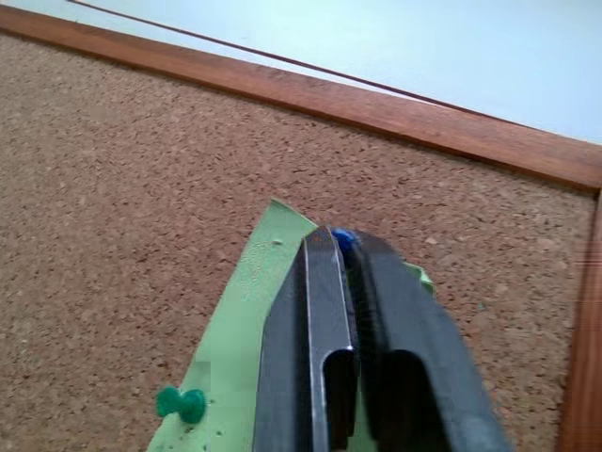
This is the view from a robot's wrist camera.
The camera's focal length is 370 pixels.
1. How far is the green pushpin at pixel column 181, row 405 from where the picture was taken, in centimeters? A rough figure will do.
9 cm
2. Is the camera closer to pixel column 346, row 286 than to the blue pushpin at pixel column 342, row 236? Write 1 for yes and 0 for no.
1
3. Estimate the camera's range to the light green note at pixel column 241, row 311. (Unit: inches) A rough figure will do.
4 in
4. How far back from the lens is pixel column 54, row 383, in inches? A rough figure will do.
4 in
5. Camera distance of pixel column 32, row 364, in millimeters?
103 mm
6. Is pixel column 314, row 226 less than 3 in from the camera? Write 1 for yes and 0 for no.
0
